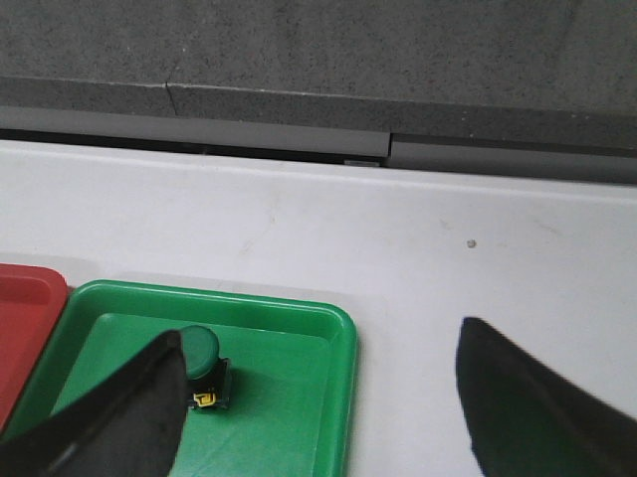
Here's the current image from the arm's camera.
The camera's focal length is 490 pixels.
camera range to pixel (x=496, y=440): 0.093 metres
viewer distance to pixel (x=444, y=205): 0.510 metres
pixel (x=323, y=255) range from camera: 0.474 metres
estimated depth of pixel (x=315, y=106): 0.482 metres
